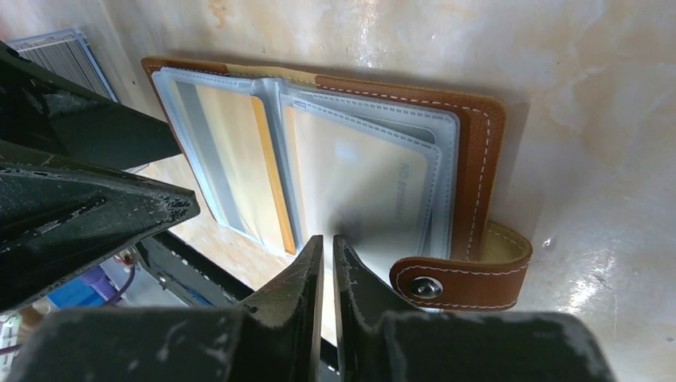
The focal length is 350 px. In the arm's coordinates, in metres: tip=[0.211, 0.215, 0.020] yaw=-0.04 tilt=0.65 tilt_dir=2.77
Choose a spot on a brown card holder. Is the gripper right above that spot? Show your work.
Brown card holder: at (477, 278)
Going straight down, the gripper lands at: (342, 227)
Gap right in the image ~ 0.060 m
Gap up in the image ~ 0.035 m (as if seen from straight overhead; perspective puts the point's pixel below the landing spot)
Image right, in the arm's axes = (cos(yaw), sin(yaw)) = (cos(-0.04), sin(-0.04)) = (0.999, -0.040)
Image up, in the arm's axes = (-sin(yaw), cos(yaw)) = (0.040, 0.999)
Move = gap right * image right + gap up * image up = 0.060 * (0.999, -0.040) + 0.035 * (0.040, 0.999) = (0.061, 0.033) m
New position = tip + move = (0.211, 0.215) + (0.061, 0.033) = (0.272, 0.248) m
Distance to move = sqrt(0.061**2 + 0.033**2) = 0.069 m
Lined up (within 0.02 m)? 0.069 >= 0.02, so no
